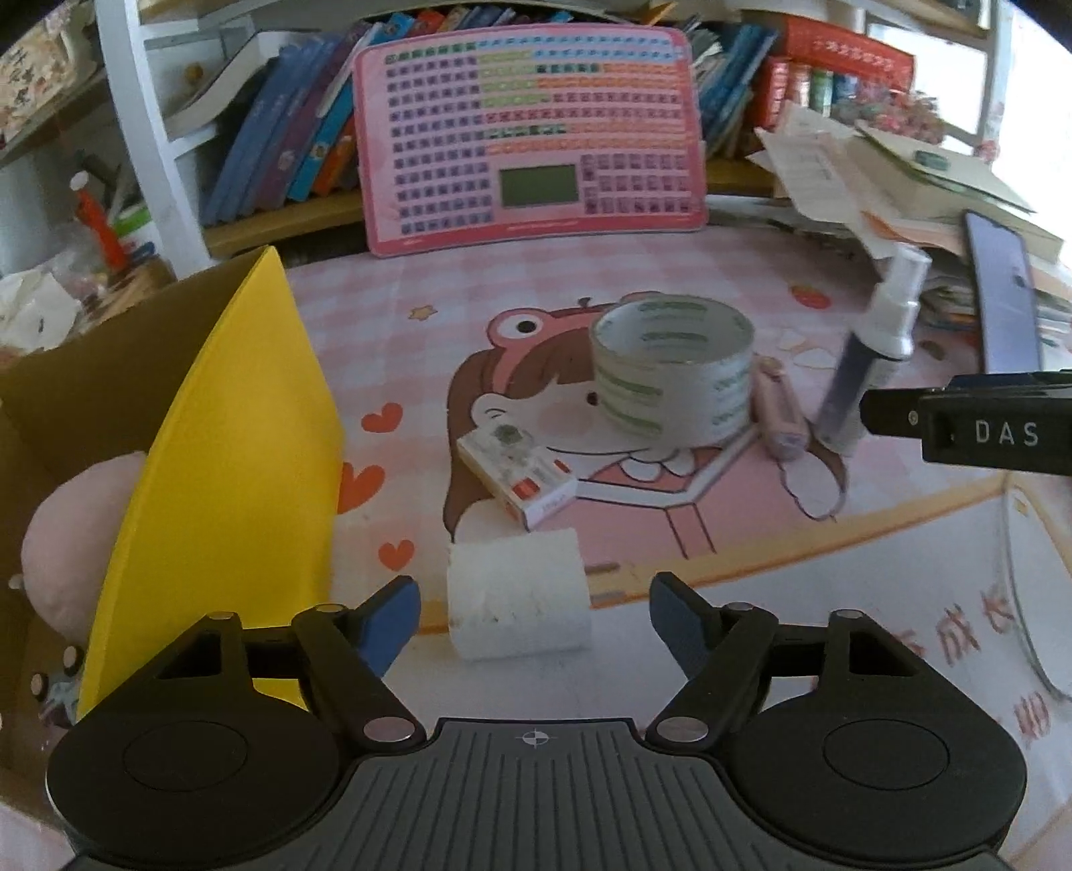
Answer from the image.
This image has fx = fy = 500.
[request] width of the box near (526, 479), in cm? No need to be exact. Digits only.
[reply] 3
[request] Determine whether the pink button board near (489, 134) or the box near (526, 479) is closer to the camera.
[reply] box
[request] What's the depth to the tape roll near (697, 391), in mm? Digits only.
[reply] 209
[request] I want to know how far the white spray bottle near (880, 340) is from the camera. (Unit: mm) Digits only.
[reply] 186
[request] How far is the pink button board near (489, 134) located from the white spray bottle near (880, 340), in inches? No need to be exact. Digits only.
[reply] 14
